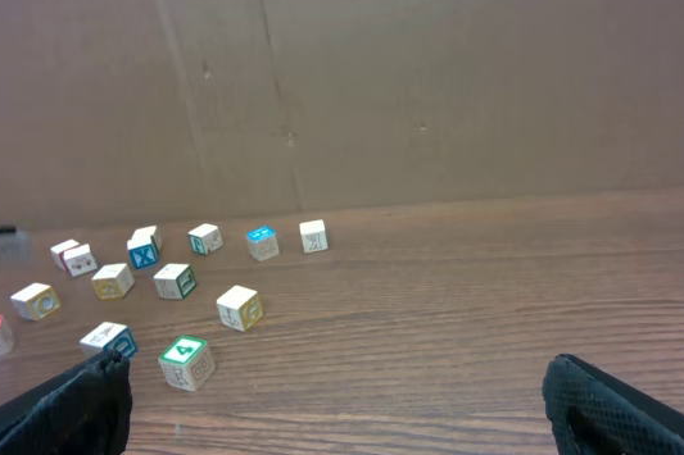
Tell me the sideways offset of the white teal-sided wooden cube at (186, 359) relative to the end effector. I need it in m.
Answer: 0.130 metres left
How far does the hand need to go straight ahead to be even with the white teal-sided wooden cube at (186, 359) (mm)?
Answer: 186 millimetres
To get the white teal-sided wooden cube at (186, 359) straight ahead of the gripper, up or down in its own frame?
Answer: down
